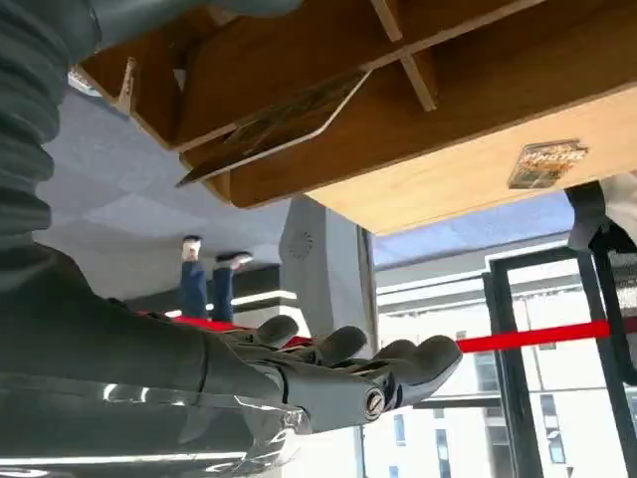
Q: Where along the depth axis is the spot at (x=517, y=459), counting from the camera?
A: around 9.3ft
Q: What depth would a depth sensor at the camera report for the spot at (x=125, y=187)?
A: around 7.0ft
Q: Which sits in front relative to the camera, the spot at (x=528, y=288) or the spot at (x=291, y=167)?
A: the spot at (x=291, y=167)
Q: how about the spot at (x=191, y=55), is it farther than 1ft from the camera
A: no
